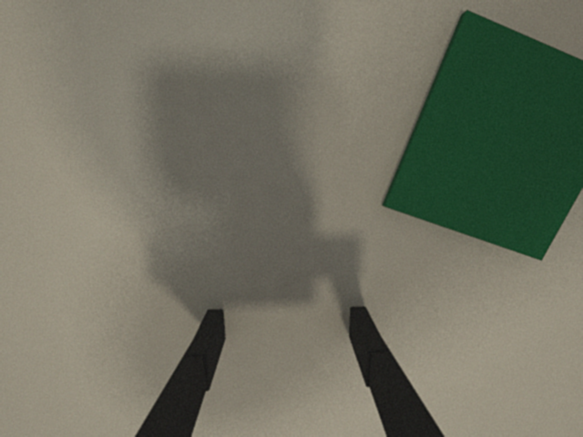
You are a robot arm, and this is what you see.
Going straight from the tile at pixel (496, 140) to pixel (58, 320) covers 20 cm.
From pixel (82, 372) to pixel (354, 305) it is 13 cm.
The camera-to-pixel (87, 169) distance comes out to 11 cm.
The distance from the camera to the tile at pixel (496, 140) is 11 cm.
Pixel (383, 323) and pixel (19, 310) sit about 16 cm from each other.
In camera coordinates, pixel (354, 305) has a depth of 13 cm.
